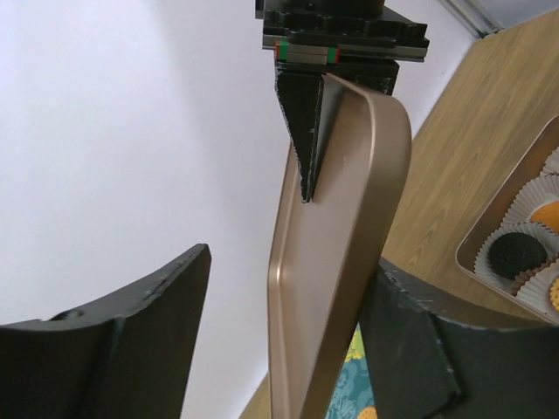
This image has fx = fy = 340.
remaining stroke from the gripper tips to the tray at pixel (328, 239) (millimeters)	12
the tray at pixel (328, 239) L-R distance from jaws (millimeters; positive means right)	+24
